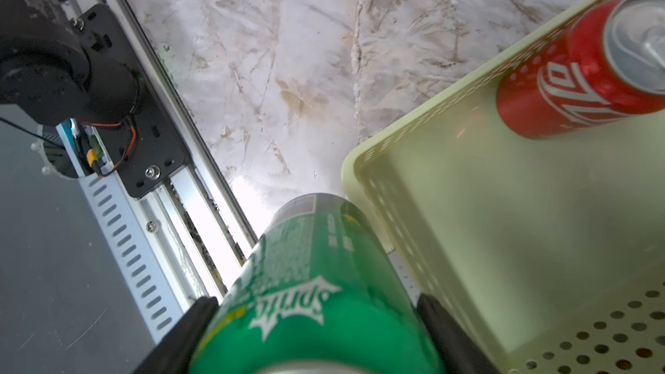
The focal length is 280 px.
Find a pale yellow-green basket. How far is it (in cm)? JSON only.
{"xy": [563, 238], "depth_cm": 24.5}
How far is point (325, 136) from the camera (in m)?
0.281
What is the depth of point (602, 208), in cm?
24.4
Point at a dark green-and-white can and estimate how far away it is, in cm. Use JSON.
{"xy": [316, 332], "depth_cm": 5.4}
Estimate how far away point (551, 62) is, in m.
0.181
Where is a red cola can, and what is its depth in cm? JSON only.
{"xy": [642, 49], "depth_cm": 14.8}
